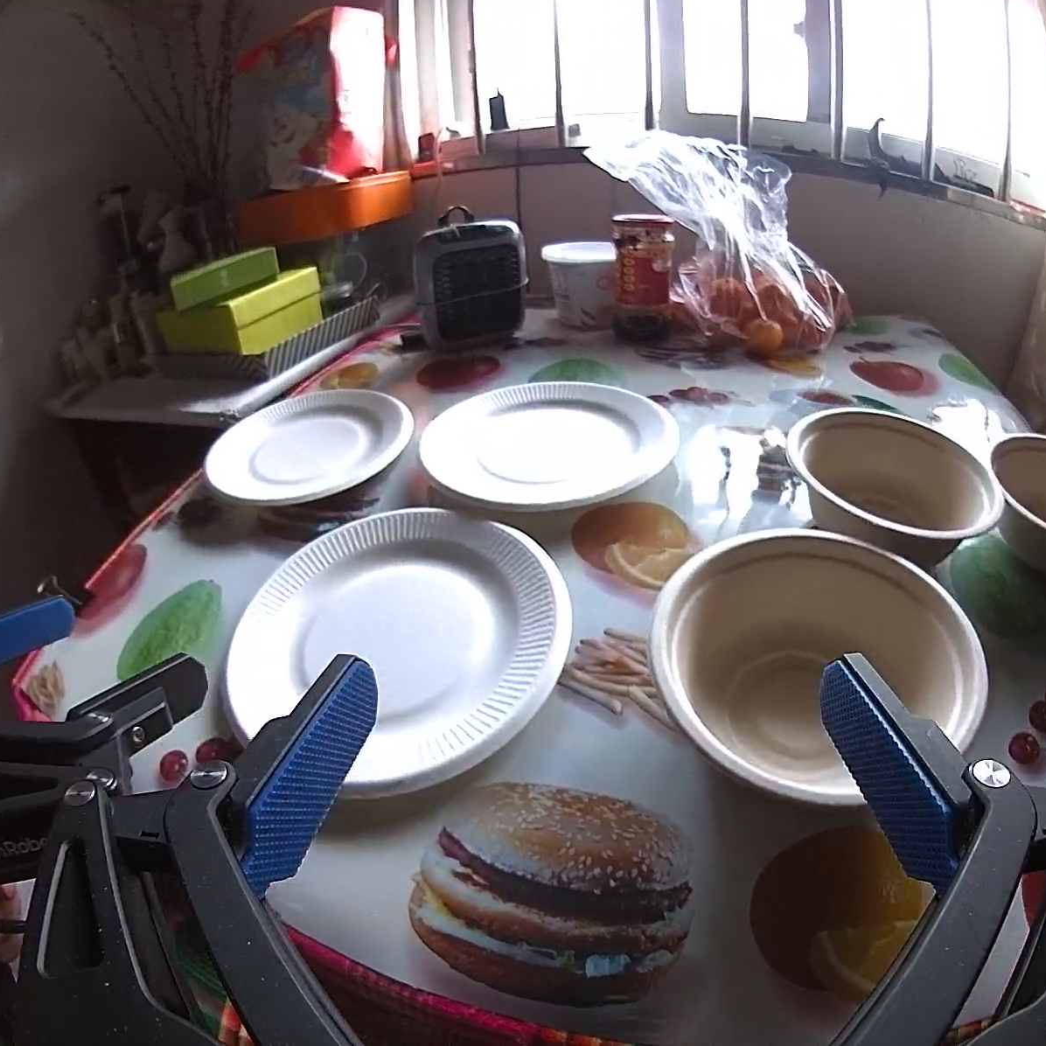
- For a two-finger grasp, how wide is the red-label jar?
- 0.056 meters.
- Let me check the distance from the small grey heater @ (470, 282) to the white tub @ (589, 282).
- 0.134 meters.
